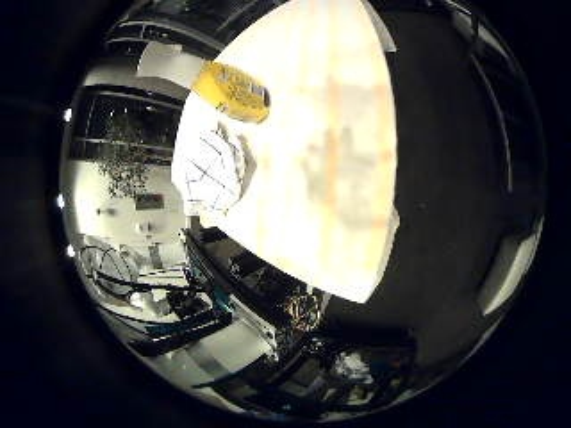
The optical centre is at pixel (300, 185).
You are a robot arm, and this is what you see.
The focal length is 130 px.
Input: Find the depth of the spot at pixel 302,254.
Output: 19.0 cm
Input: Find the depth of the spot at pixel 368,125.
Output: 15.4 cm
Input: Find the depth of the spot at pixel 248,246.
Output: 25.5 cm
